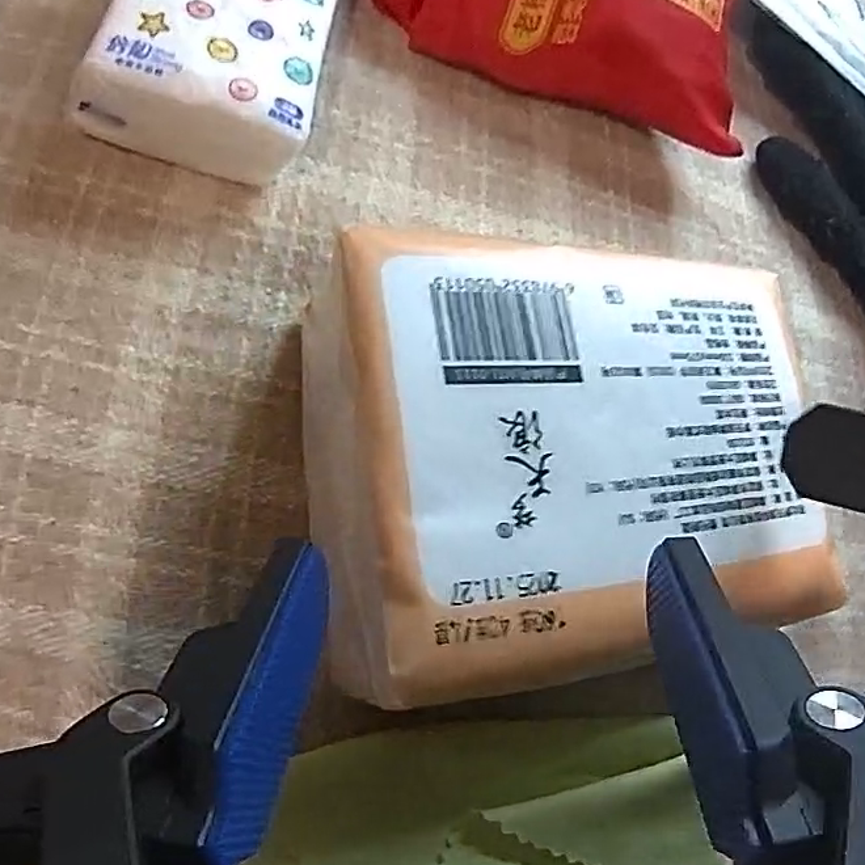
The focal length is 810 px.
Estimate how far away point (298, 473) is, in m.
0.17
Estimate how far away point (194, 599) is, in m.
0.14
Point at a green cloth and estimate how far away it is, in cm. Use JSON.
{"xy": [493, 852], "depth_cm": 13.6}
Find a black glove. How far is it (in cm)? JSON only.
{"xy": [847, 210], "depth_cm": 26.5}
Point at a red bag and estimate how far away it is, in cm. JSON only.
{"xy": [574, 0], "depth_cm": 21.3}
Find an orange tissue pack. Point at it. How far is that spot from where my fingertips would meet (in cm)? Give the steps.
Where the fingertips would meet: pixel (490, 554), depth: about 13.1 cm
Orange tissue pack: pixel (574, 447), depth: about 14.2 cm
Forward = object depth - fingertip depth = 14.2 - 13.1 = 1.1 cm
Right of the fingertips: about 1.5 cm
Down from the fingertips: about -1.7 cm
Total distance = sqrt(forward^2 + right^2 + down^2) = sqrt(1.1^2 + 1.5^2 + (-1.7)^2) = 2.5 cm
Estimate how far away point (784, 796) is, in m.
0.07
